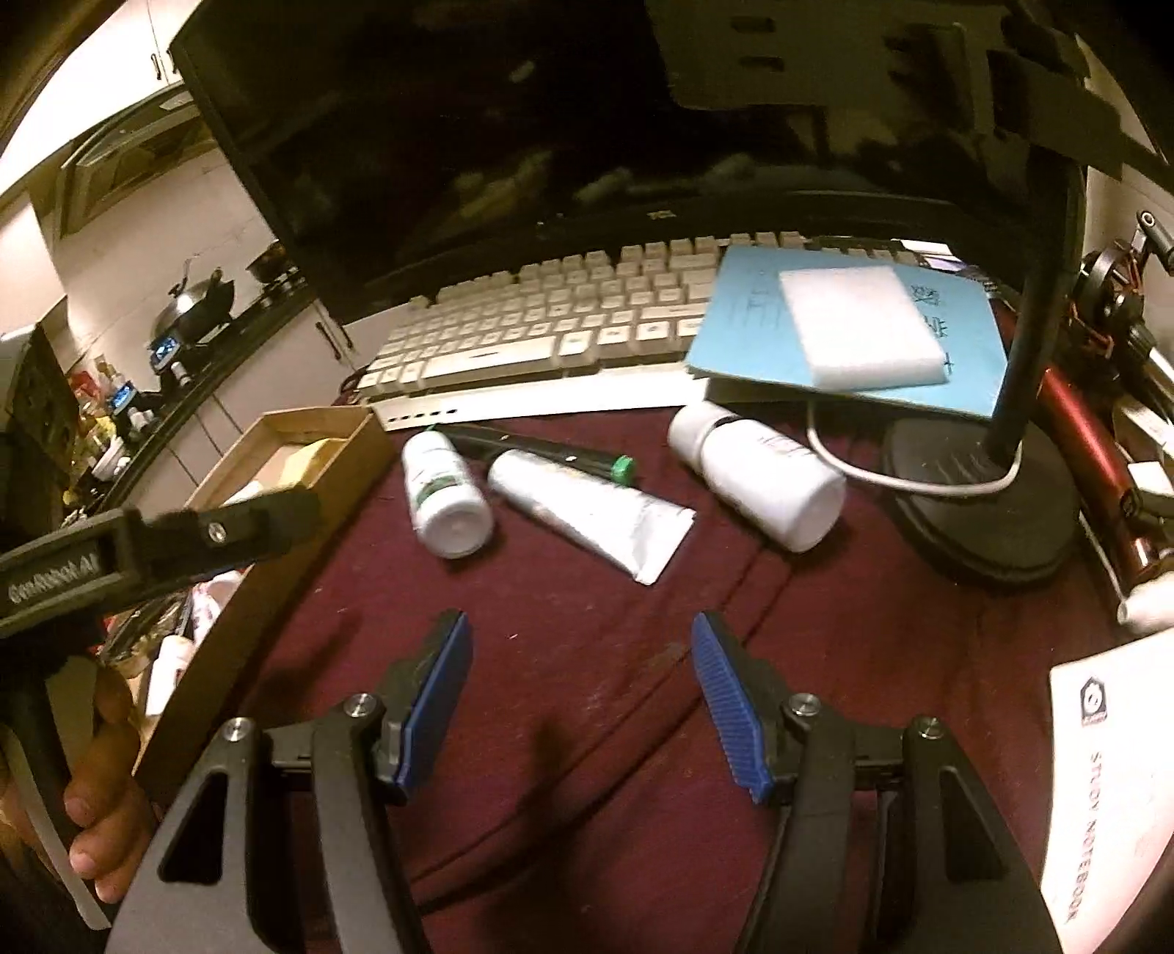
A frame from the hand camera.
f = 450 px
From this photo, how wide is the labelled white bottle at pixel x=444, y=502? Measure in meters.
0.034 meters.
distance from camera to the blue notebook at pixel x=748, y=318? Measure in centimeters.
21.4 centimeters.
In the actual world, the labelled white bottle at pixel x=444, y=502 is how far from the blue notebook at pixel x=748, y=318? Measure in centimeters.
17.8 centimeters.
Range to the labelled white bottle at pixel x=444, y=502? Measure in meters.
0.192 meters.
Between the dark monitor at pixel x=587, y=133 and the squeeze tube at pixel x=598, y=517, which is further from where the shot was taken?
The dark monitor.
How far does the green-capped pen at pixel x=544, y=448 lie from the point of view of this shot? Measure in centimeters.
22.4 centimeters.
